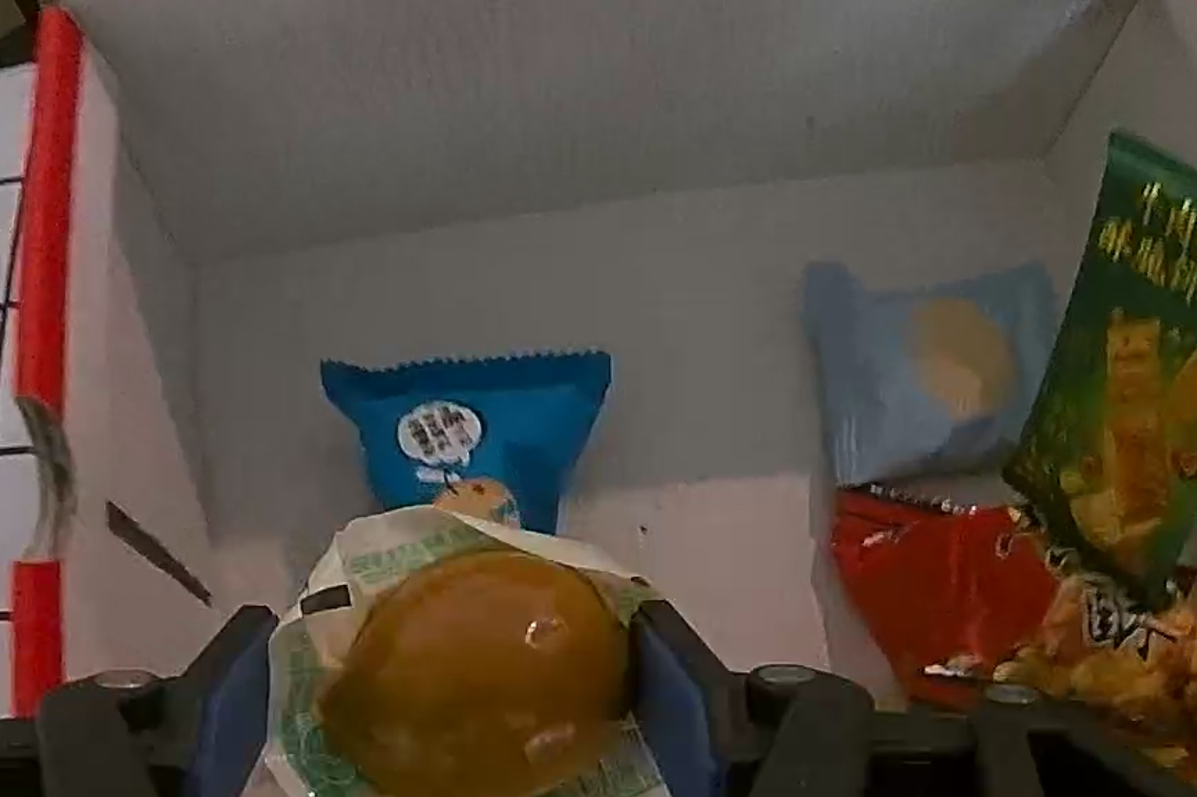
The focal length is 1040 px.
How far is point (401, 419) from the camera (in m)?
0.23
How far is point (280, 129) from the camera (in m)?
0.25
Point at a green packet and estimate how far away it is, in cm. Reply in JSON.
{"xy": [1115, 404], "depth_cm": 17.1}
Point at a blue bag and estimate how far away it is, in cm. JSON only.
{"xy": [476, 435], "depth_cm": 23.0}
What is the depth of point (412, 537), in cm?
14.3
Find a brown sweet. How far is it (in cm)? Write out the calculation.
Position in the image: (483, 679)
Edge pixels: (364, 622), (605, 748)
Apparent span = sqrt((605 - 364)^2 + (748 - 622)^2) = 272 px
Physical span ≈ 3.5 cm
Distance from the camera = focal length * physical span / apparent span = 1040 * 3.5 / 272 = 13.4 cm
